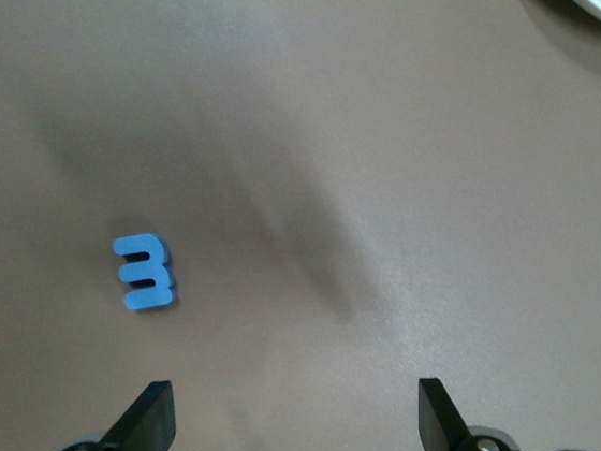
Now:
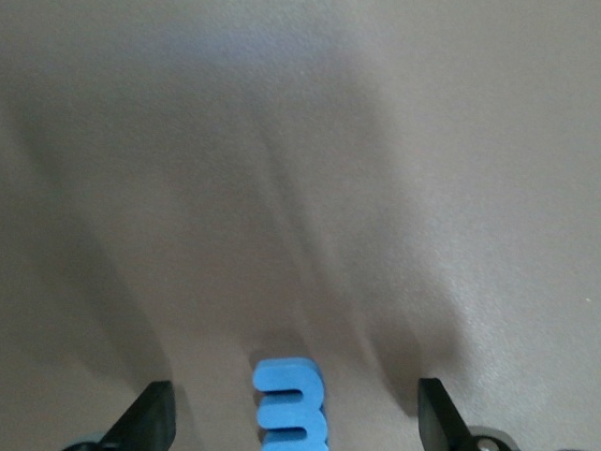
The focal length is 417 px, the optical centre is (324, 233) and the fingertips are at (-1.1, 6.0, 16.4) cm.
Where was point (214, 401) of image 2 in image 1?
[89, 268]
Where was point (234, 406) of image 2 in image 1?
[104, 270]
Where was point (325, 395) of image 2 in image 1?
[169, 256]
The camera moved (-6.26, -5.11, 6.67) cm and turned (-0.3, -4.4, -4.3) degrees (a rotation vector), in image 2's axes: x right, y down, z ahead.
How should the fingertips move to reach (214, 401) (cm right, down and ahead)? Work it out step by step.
In image 1: (89, 268)
Lens distortion: small
With the camera's turn undone = (89, 268) rotated by (0.3, 4.4, 4.3) degrees = (128, 249)
Shift in y = 249 - 401 = -152 px
Pixels from centre = 249 - 233 = 16 px
Depth = (focal length · move down - pixels from centre · move ahead) / shift = (417 · (-5.11) - 16 · 6.67) / (-152) = (-2130.87 - 106.72) / (-152) = -2237.59 / (-152) = 14.7 cm
Right of the camera = (x - centre x) · depth / focal length = (214 - 324) · 14.7 / 417 = -3.9 cm
Down from the camera = (y - centre y) · depth / focal length = (401 - 233) · 14.7 / 417 = 5.9 cm
Offset = (right, down, depth) - fingertips = (-3.9, 5.9, 14.7) - (-1.1, 6.0, 16.4) = (-2.8, -0.1, -1.7) cm
Between the fingers? maybe
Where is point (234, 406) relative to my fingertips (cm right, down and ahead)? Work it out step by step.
In image 1: (104, 270)
Lens distortion: small
With the camera's turn undone = (104, 270) rotated by (0.3, 4.4, 4.3) degrees = (141, 252)
Shift in y = 252 - 406 = -154 px
Pixels from centre = 252 - 233 = 19 px
Depth = (focal length · move down - pixels from centre · move ahead) / shift = (417 · (-5.11) - 19 · 6.67) / (-154) = (-2130.87 - 126.73) / (-154) = -2257.6 / (-154) = 14.7 cm
Right of the camera = (x - centre x) · depth / focal length = (234 - 324) · 14.7 / 417 = -3.2 cm
Down from the camera = (y - centre y) · depth / focal length = (406 - 233) · 14.7 / 417 = 6.1 cm
Offset = (right, down, depth) - fingertips = (-3.2, 6.1, 14.7) - (-1.1, 6.0, 16.4) = (-2.1, 0.1, -1.7) cm
Between the fingers? maybe
